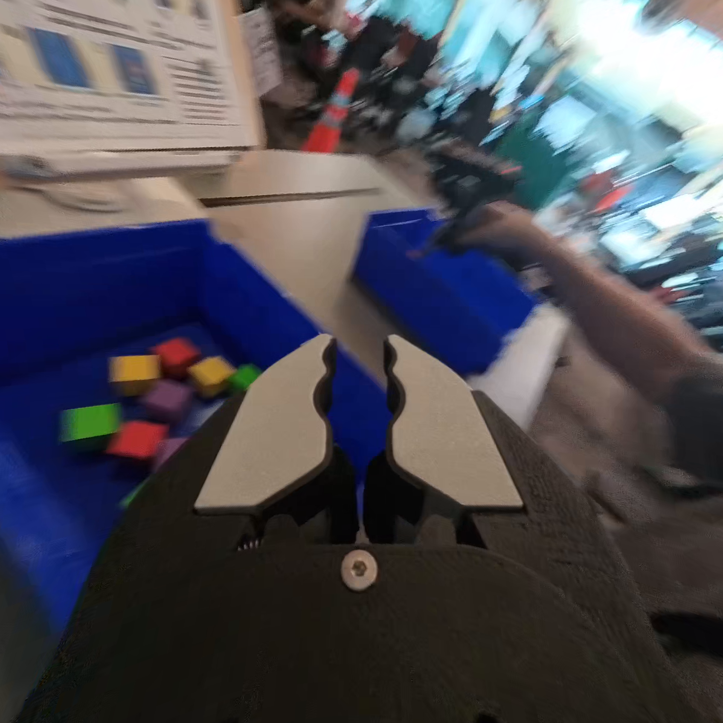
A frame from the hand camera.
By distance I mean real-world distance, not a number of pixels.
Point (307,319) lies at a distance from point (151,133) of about 25.0 cm.
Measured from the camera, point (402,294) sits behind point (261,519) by 41.9 cm.
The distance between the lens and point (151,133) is 30.3 cm.
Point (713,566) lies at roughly 26.7 cm from the camera.
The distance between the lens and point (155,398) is 25.0 cm.
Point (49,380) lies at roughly 24.9 cm from the camera.
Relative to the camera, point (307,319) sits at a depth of 27.5 cm.
